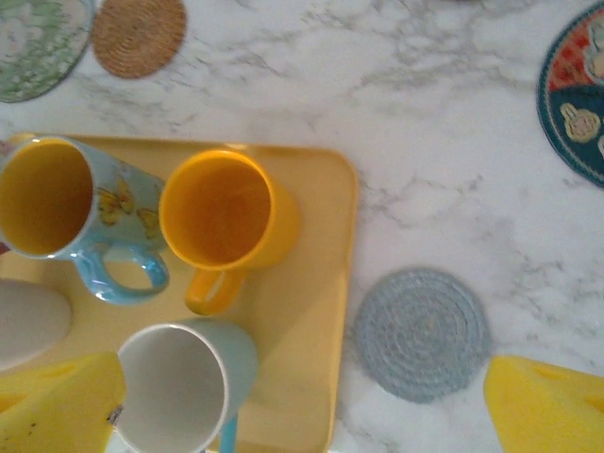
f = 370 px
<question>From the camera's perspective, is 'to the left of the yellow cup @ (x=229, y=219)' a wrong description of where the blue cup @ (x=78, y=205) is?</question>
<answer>no</answer>
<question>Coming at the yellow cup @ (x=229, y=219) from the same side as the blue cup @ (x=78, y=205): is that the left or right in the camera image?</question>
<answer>left</answer>
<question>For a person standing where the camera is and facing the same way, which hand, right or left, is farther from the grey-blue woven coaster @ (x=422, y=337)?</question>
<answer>left</answer>
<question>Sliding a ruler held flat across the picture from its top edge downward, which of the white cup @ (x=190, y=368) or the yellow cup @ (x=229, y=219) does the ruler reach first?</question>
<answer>the yellow cup</answer>
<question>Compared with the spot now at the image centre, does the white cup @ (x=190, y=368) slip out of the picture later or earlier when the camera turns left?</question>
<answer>later</answer>
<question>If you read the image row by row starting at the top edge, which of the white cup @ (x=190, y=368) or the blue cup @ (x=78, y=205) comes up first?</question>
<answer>the blue cup</answer>
